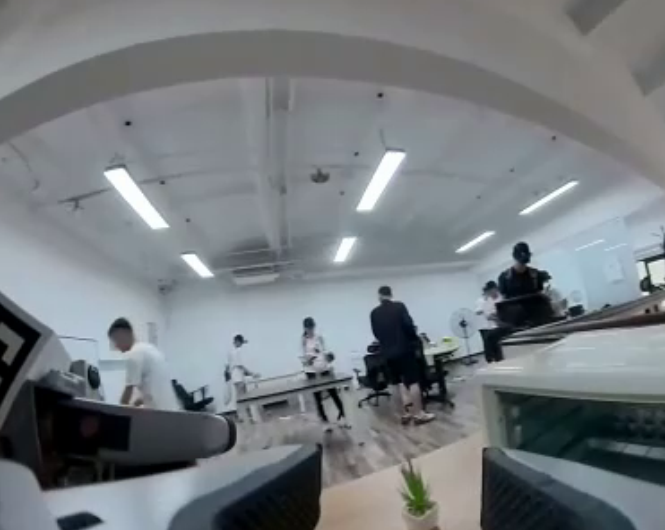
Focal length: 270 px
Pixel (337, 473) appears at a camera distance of 1.89 metres.
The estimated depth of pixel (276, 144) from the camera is 3.06 metres.
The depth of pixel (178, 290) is 5.50 metres.
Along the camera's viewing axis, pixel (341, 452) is 2.38 metres out.
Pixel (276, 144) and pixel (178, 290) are 3.97 metres apart.
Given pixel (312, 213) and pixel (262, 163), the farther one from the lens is pixel (312, 213).
